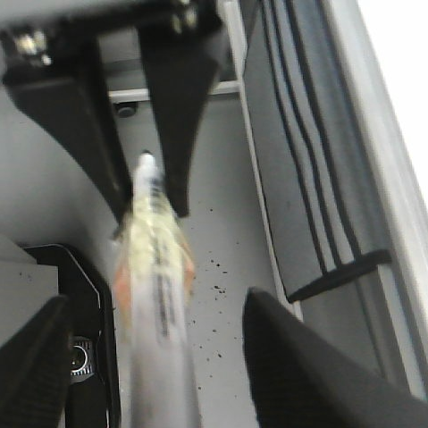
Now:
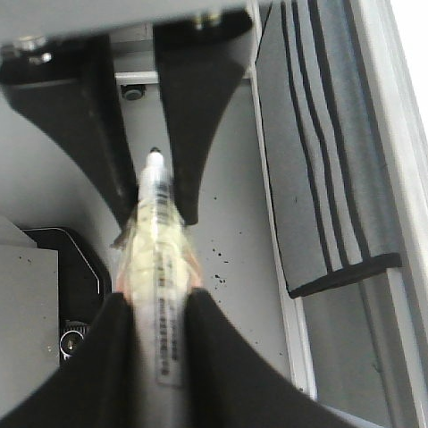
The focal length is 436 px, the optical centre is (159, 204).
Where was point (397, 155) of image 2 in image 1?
[376, 153]
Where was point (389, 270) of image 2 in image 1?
[379, 267]
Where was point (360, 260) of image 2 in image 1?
[352, 259]
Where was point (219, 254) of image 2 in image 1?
[217, 264]
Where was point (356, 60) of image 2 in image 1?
[336, 67]
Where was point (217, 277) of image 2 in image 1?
[217, 288]
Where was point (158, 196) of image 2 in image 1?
[151, 189]
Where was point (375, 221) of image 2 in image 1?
[363, 219]
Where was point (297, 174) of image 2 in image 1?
[288, 180]
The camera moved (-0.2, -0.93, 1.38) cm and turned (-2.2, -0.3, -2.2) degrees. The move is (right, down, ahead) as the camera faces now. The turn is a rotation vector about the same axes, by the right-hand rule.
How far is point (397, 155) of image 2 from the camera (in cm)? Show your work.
In image 1: (376, 153)
Lens distortion: small
Without the rotation = (376, 153) rotated by (2.2, 0.3, 2.2) degrees = (382, 144)
Parallax in x = 382 - 397 = -15 px
Pixels from centre = 382 - 159 = 223 px
Depth = (focal length · move right - pixels from centre · move ahead) / parallax = (436 · (-0.2) - 223 · 1.38) / (-15) = (-87.2 - 307.74) / (-15) = -394.94 / (-15) = 26.3 cm
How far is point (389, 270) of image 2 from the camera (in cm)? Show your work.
In image 1: (379, 267)
Lens distortion: small
Without the rotation = (379, 267) rotated by (2.2, 0.3, 2.2) degrees = (378, 259)
Parallax in x = 378 - 389 = -11 px
Pixels from centre = 378 - 159 = 219 px
Depth = (focal length · move right - pixels from centre · move ahead) / parallax = (436 · (-0.2) - 219 · 1.38) / (-11) = (-87.2 - 302.22) / (-11) = -389.42 / (-11) = 35.4 cm
